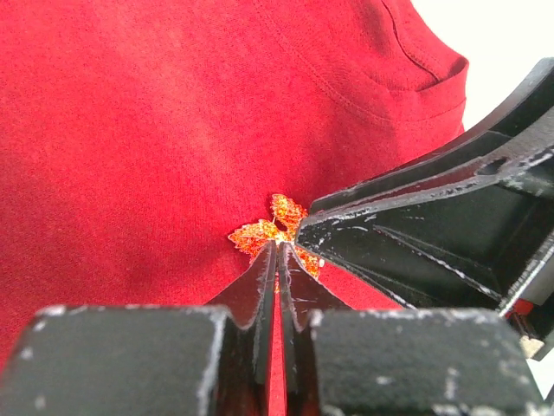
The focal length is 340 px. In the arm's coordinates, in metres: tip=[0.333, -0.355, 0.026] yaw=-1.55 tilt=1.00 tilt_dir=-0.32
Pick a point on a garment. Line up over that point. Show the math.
Garment: pixel (157, 119)
Spot straight below the gripper: (261, 248)
Gap right in the image ≈ -0.048 m
Gap up in the image ≈ 0.056 m
Image right, in the arm's axes = (cos(yaw), sin(yaw)) = (cos(-1.55), sin(-1.55)) = (0.021, -1.000)
Image up, in the arm's axes = (-sin(yaw), cos(yaw)) = (1.000, 0.021)
Move = gap right × image right + gap up × image up = -0.048 × (0.021, -1.000) + 0.056 × (1.000, 0.021) = (0.055, 0.049) m
Target = tip + move = (0.333, -0.355) + (0.055, 0.049) = (0.388, -0.306) m
Distance to move = √(0.055² + 0.049²) = 0.074 m
Lined up already (within 0.02 m)? 0.074 ≥ 0.02, so no
